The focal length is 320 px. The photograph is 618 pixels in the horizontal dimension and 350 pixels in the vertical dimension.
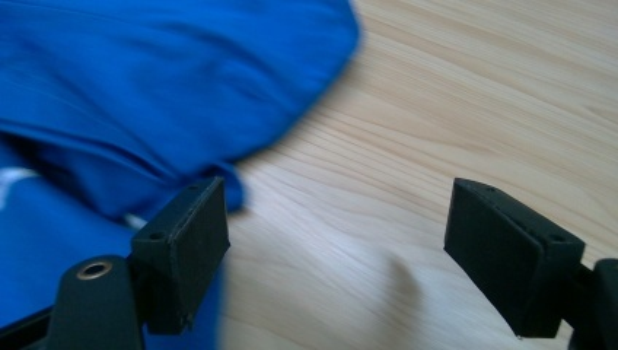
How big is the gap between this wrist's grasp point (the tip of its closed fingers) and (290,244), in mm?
26

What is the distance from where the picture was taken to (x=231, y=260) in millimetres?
115

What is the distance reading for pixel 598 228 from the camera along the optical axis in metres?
0.132

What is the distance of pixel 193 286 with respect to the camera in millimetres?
70

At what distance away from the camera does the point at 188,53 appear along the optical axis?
0.561 feet

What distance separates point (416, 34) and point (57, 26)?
0.690 ft

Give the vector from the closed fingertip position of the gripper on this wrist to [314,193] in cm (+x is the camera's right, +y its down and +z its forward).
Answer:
(-0.6, 0.1, 2.0)

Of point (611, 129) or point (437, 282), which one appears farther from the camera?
point (611, 129)

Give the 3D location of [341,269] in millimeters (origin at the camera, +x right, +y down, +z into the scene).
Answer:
(12, 35, 116)

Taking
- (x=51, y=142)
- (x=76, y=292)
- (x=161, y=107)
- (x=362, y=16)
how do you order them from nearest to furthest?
1. (x=76, y=292)
2. (x=51, y=142)
3. (x=161, y=107)
4. (x=362, y=16)

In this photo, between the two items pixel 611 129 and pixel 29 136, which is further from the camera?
pixel 611 129

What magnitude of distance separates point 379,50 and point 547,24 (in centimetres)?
12.7

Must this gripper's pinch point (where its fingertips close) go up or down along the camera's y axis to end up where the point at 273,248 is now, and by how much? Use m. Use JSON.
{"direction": "down", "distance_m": 0.021}

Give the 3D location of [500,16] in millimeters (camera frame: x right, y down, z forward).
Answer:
(133, -109, 217)

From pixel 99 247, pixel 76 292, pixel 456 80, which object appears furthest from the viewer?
pixel 456 80

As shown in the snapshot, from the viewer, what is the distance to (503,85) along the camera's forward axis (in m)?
0.178

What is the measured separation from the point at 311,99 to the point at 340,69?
0.030 metres

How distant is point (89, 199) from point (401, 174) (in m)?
0.119

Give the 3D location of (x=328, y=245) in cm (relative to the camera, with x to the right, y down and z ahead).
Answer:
(0.8, 2.7, 12.1)

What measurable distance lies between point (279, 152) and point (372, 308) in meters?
0.074

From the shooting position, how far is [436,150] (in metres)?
0.149

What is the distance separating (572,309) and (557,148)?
12.3 centimetres

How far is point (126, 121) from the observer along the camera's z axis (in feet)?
0.436

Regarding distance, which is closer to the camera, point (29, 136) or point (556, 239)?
point (556, 239)

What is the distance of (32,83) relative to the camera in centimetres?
15.2

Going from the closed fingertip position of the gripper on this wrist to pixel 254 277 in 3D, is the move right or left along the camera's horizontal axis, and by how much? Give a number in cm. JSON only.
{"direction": "left", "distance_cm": 2.8}

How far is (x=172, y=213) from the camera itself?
72 mm
